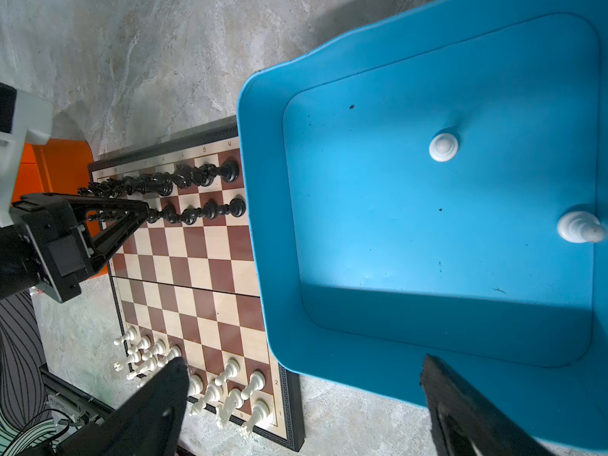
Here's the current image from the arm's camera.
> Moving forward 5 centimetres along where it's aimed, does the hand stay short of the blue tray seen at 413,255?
yes
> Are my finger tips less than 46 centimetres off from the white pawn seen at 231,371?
yes
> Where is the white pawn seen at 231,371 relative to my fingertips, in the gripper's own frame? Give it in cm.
7 centimetres to the left; 16 centimetres down; 11 centimetres forward
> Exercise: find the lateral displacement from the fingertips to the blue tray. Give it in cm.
8 centimetres to the right
